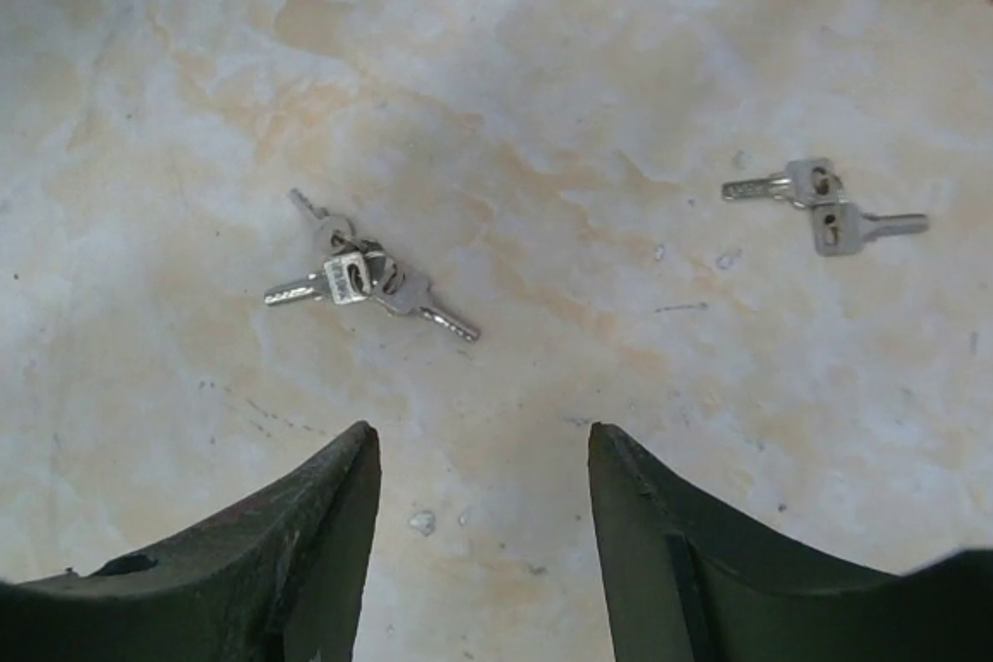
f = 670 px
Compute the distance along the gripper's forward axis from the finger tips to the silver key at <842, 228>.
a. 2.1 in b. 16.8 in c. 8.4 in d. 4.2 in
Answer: d. 4.2 in
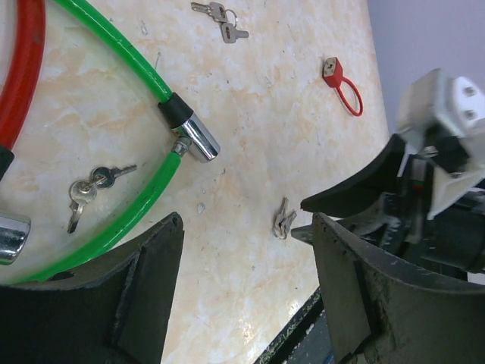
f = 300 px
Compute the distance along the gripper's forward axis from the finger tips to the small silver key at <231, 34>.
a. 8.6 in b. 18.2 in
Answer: a. 8.6 in
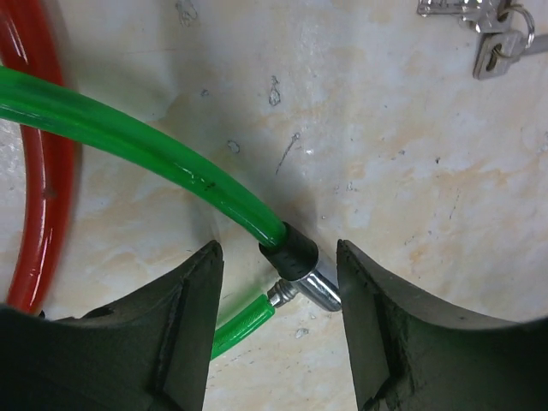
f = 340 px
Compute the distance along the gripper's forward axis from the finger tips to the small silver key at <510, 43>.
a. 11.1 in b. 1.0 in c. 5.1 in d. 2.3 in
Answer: d. 2.3 in
